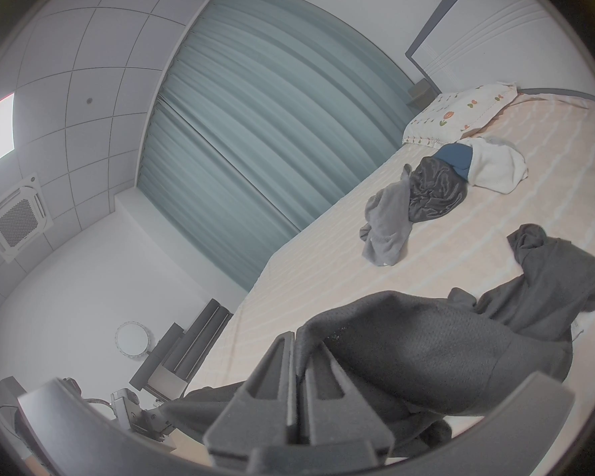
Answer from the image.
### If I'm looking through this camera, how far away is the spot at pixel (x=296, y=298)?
About 63.6 centimetres.

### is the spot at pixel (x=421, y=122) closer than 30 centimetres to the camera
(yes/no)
No.

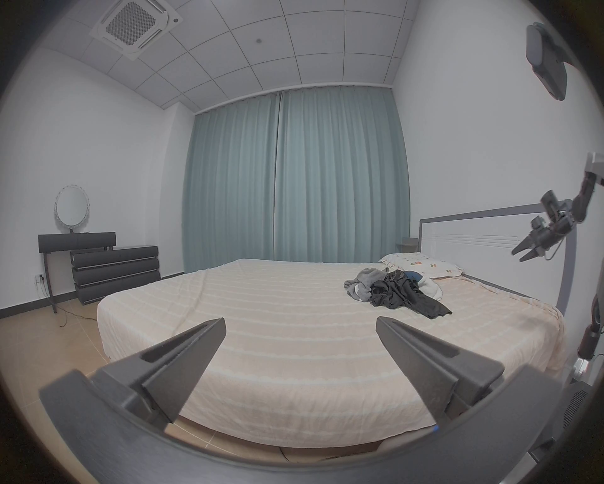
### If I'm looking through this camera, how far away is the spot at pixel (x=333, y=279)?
About 102.0 centimetres.

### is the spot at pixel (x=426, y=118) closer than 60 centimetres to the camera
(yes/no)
No.

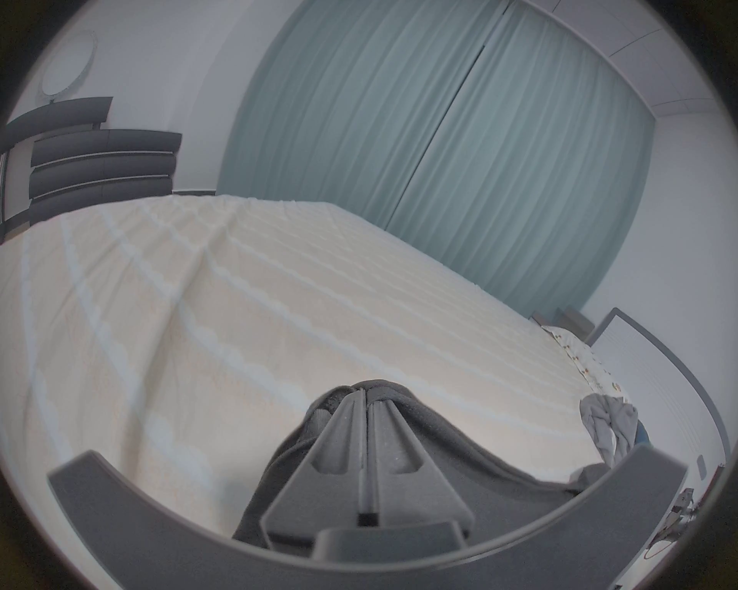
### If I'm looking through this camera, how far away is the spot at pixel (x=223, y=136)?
About 118.9 centimetres.

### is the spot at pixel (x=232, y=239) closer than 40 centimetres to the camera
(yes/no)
Yes.

